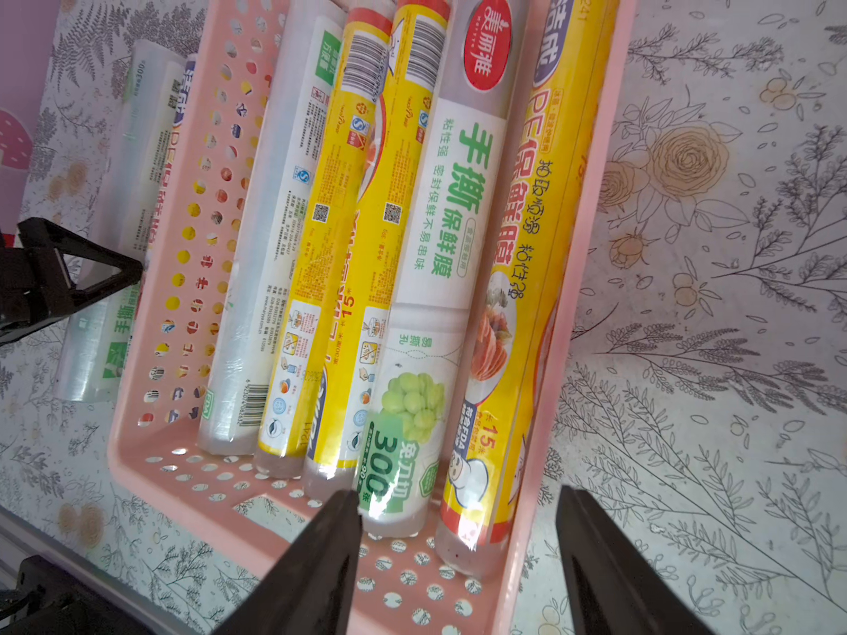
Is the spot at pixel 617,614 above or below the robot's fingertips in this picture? The spot at pixel 617,614 appears below the robot's fingertips in the picture.
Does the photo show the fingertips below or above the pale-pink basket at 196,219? In the photo, the fingertips are below the pale-pink basket at 196,219.
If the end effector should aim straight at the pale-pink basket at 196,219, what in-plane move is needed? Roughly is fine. You'd go 18 cm to the left and 3 cm up.
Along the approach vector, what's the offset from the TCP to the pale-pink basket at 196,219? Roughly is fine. Around 18 cm to go.
